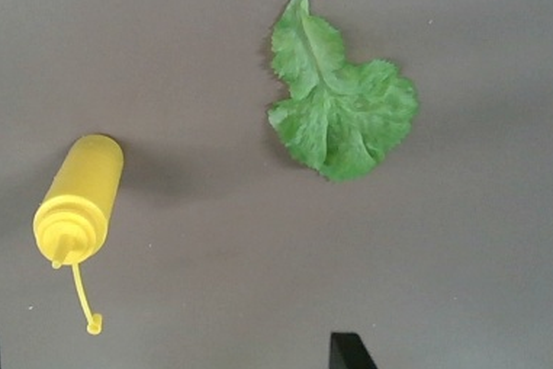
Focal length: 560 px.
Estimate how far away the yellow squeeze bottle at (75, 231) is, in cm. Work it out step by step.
Physical span: about 4.6 cm
Edges: (34, 226), (106, 235)
Apparent span = sqrt((106 - 34)^2 + (235 - 226)^2) = 73 px
Depth = focal length * physical span / apparent span = 560 * 4.6 / 73 = 35.3 cm
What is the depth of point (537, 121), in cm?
50.4
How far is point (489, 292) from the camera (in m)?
0.56
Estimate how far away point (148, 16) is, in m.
0.46
